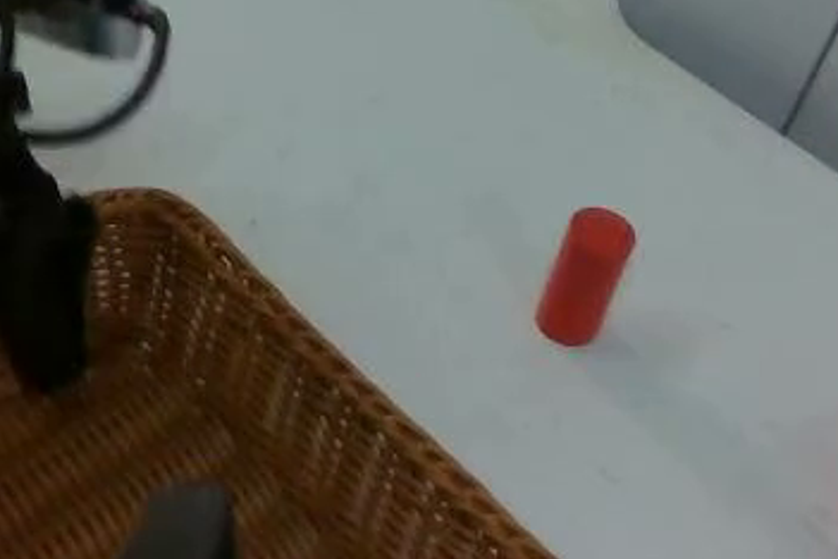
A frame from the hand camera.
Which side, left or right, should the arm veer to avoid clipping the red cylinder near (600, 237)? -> left
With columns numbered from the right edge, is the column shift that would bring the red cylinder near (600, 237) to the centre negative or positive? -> positive
